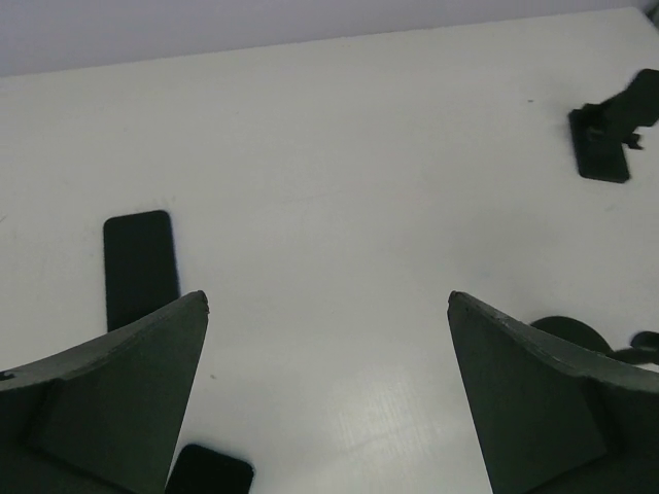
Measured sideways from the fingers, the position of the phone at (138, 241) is 207 mm left.
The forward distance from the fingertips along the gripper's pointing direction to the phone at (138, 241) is 203 mm.
